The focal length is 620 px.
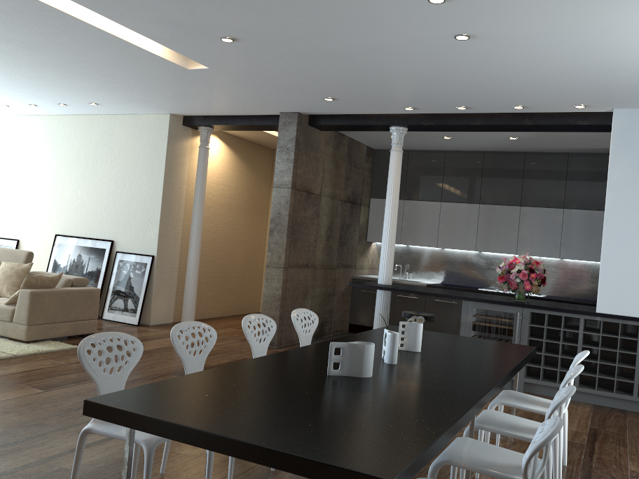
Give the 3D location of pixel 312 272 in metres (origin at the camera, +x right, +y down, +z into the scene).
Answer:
(-0.09, 0.45, 8.55)

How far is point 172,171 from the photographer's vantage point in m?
8.87

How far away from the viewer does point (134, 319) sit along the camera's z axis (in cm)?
861

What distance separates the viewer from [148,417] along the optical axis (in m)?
2.16

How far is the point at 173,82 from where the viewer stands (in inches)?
271

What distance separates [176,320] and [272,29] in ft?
18.2

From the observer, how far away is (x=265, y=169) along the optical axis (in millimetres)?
11145

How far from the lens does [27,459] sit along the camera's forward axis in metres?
3.55

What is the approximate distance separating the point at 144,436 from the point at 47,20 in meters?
3.83

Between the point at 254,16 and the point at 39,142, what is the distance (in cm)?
661

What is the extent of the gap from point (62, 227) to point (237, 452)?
8445 millimetres

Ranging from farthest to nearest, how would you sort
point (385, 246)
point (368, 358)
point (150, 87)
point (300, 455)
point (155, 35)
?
point (385, 246) > point (150, 87) > point (155, 35) > point (368, 358) > point (300, 455)

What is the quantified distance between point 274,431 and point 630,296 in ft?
16.8

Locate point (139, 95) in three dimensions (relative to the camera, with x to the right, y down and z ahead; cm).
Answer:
(-223, -179, 770)

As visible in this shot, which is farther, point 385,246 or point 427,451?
point 385,246

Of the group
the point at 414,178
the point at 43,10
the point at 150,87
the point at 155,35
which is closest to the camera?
the point at 43,10

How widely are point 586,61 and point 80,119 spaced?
7.38 metres

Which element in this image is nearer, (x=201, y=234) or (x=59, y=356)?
(x=59, y=356)

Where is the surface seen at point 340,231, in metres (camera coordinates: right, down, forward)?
(0.31, -0.12, 9.27)

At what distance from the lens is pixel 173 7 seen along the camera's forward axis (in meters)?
4.52

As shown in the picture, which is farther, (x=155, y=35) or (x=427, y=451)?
(x=155, y=35)

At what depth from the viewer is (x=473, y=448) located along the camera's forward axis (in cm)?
305

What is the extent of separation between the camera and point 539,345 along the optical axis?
6790mm
